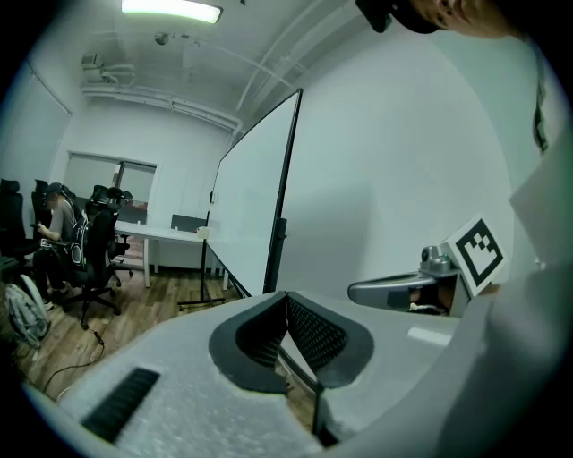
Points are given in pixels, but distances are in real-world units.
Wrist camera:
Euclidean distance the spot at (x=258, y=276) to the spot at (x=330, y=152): 907 millimetres.
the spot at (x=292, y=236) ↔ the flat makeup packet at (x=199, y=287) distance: No flat makeup packet in view.
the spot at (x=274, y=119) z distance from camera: 540 millimetres.
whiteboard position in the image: (x=255, y=201)
